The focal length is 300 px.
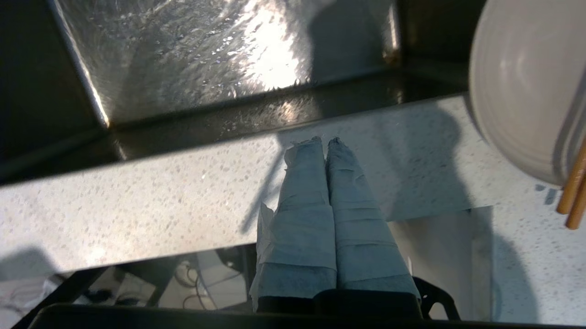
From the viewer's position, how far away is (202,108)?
0.46 meters

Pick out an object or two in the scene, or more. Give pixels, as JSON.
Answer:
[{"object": "counter", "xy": [138, 206]}, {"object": "brown chopsticks", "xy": [574, 192]}, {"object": "cream-white plate", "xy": [522, 87]}]

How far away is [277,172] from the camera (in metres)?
0.25
